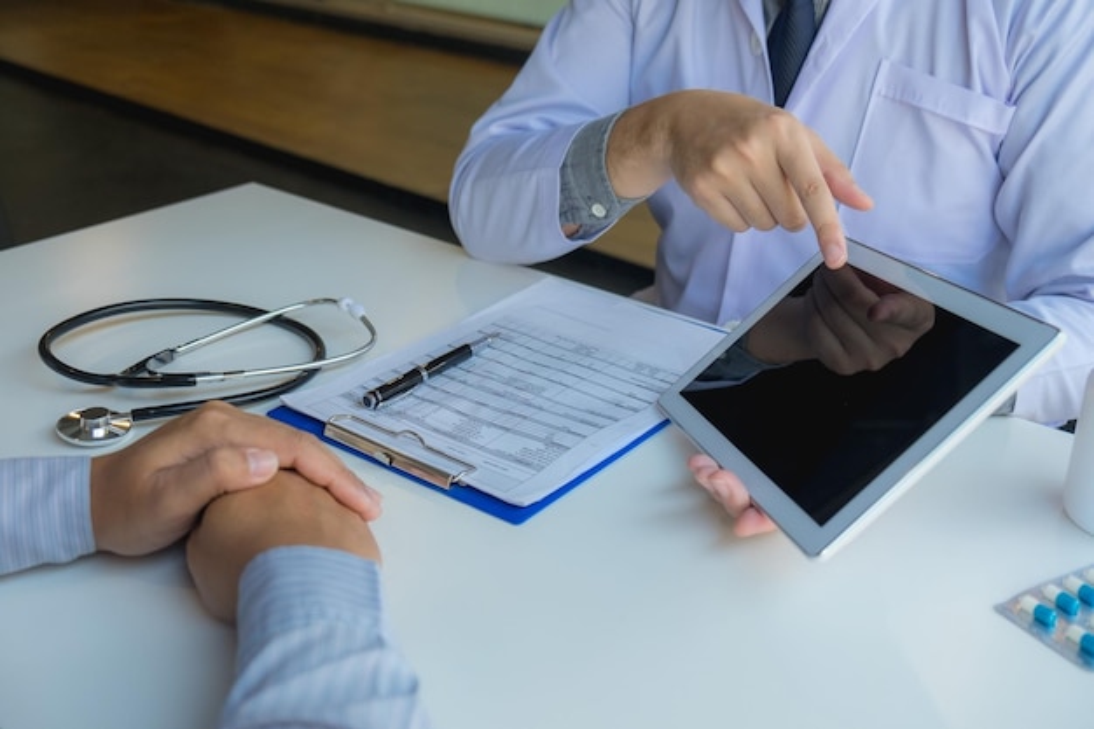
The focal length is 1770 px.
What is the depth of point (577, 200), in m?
1.510
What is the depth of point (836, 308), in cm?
120.0
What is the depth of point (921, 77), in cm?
146.6
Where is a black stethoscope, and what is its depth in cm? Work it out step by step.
Position in the image: (154, 373)
Edge pixels: (53, 369), (374, 327)
Span in the image = sqrt((374 - 53)^2 + (369 - 327)^2) = 324 px
Real span ≈ 23.0 cm
Depth = focal length * real span / span in the image = 1770 * 23.0 / 324 = 125.6 cm
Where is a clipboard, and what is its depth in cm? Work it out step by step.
Position in the image: (516, 397)
Edge pixels: (282, 418), (722, 334)
Span in the image = sqrt((722 - 282)^2 + (418 - 334)^2) = 448 px
Real span ≈ 32.7 cm
Depth = focal length * real span / span in the image = 1770 * 32.7 / 448 = 129.2 cm
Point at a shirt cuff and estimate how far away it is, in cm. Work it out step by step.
Position in the image: (304, 593)
Edge pixels: (238, 605), (378, 581)
Span in the image = sqrt((378 - 238)^2 + (605 - 581)^2) = 142 px
Real span ≈ 8.2 cm
Depth = focal length * real span / span in the image = 1770 * 8.2 / 142 = 102.2 cm
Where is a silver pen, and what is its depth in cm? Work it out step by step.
Position in the image: (423, 373)
Edge pixels: (362, 404), (498, 334)
Span in the image = sqrt((498 - 362)^2 + (404 - 334)^2) = 153 px
Real span ≈ 11.3 cm
Depth = focal length * real span / span in the image = 1770 * 11.3 / 153 = 130.7 cm
